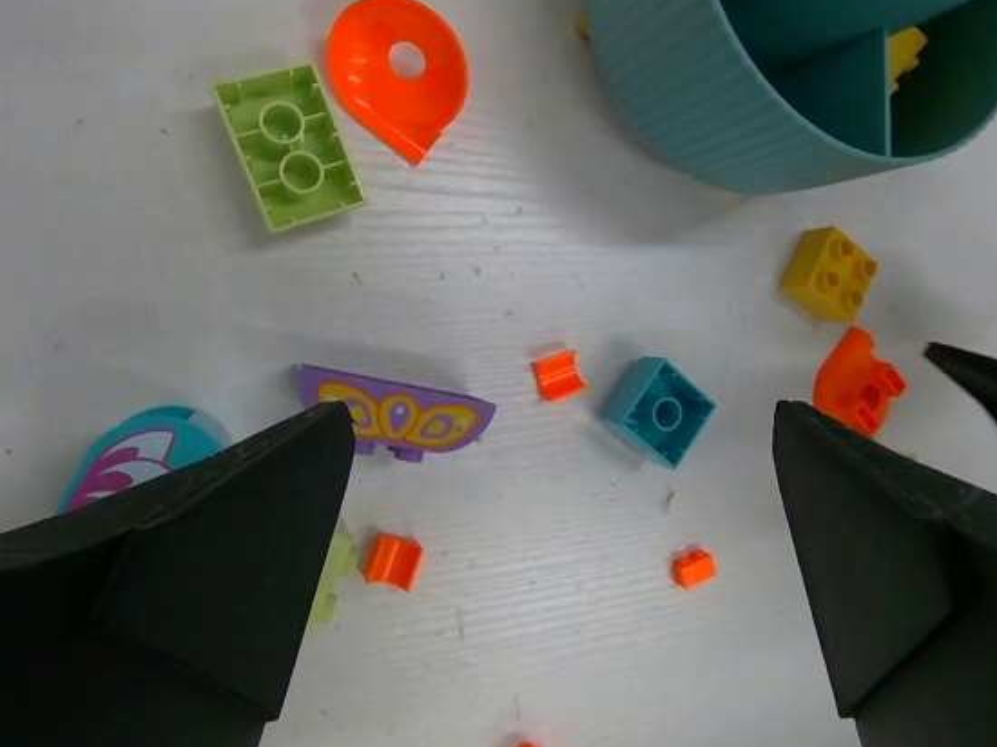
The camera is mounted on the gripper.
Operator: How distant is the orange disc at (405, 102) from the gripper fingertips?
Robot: 151 mm from the fingertips.
